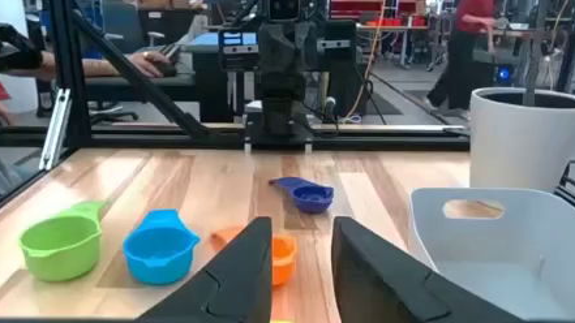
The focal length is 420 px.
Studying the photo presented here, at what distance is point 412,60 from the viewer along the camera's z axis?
428.9 cm

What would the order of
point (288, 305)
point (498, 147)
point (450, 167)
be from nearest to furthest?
point (288, 305)
point (498, 147)
point (450, 167)

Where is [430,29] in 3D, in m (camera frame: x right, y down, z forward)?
(1.364, -1.264, 4.158)

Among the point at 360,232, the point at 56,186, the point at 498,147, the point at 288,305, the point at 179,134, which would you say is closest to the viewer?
the point at 360,232

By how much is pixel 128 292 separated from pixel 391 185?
1.278 feet

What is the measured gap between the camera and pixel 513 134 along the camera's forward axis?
52.1 centimetres

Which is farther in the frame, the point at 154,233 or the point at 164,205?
the point at 164,205

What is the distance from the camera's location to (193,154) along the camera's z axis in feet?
2.434

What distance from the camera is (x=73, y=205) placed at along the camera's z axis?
526 mm

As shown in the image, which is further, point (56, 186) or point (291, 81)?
point (291, 81)

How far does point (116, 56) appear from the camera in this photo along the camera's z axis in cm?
70.5

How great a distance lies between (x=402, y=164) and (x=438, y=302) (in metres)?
0.660

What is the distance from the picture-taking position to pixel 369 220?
512mm

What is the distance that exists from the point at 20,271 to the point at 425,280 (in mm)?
432

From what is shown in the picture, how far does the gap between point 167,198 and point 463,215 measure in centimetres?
35.9

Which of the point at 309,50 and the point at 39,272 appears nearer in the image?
the point at 39,272

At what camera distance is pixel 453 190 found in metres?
0.420

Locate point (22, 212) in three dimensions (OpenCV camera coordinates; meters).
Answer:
(-0.329, 0.064, 0.510)

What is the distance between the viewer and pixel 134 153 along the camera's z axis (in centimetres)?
74.5

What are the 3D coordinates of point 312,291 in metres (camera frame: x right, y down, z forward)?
(0.021, 0.115, 0.379)

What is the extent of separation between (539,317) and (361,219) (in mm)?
207

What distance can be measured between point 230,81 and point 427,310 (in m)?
1.081

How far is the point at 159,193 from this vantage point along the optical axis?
0.576 metres
